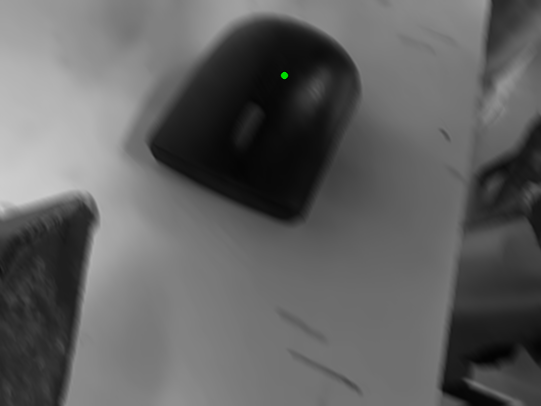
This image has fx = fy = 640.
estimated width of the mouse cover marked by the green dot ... 6.1 centimetres
